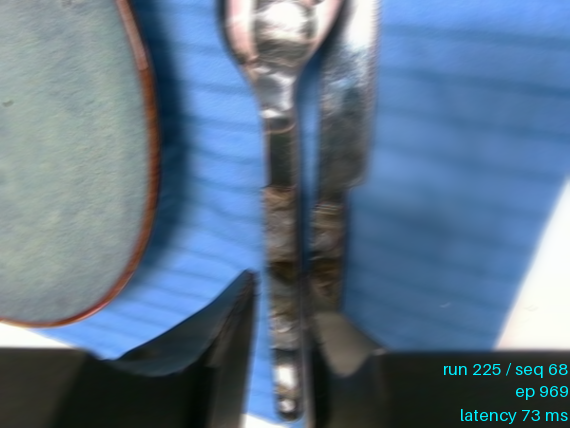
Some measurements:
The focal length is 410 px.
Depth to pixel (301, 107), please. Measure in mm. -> roughly 138 mm
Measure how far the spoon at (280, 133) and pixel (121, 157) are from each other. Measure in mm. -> roughly 62 mm
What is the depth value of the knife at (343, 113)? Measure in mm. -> roughly 134 mm
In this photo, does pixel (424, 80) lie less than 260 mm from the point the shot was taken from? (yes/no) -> yes
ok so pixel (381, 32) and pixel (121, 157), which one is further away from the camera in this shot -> pixel (121, 157)
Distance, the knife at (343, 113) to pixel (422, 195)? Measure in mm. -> roughly 37 mm
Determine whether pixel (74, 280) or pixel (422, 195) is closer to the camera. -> pixel (422, 195)
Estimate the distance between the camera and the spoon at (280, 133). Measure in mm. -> roughly 136 mm
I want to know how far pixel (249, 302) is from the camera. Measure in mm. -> roughly 136 mm
